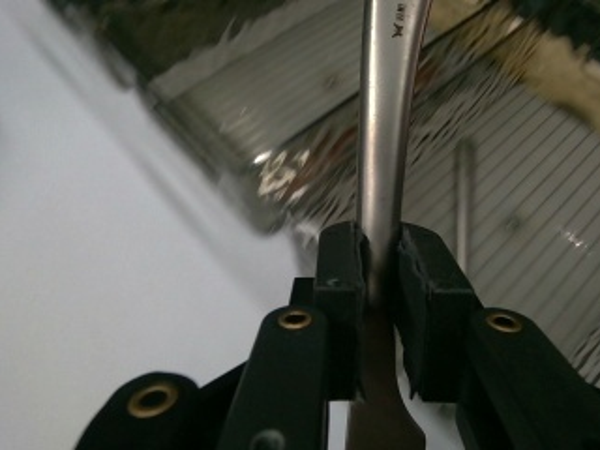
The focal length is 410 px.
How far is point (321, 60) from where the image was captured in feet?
1.132

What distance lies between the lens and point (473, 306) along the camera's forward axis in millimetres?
72

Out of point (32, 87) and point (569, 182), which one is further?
point (32, 87)

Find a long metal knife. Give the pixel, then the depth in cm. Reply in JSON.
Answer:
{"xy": [385, 113], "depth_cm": 8.4}

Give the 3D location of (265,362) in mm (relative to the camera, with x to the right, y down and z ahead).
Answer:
(-5, 20, 61)

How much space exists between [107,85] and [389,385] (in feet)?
1.134

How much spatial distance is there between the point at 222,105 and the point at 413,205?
0.555 ft

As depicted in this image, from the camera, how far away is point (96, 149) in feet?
1.039

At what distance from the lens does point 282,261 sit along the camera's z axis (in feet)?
0.863

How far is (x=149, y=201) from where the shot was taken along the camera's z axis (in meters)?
0.292

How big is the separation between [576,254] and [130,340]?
11.15 inches

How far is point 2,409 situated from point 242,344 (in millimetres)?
134

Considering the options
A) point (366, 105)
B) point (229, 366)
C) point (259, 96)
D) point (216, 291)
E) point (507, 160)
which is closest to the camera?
point (366, 105)

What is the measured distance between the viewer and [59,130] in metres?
0.328

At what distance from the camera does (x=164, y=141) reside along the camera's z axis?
314 millimetres

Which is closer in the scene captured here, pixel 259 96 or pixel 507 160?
pixel 507 160

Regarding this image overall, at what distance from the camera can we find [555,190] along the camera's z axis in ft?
0.889

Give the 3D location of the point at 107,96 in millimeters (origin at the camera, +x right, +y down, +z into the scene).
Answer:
(-154, -103, 341)
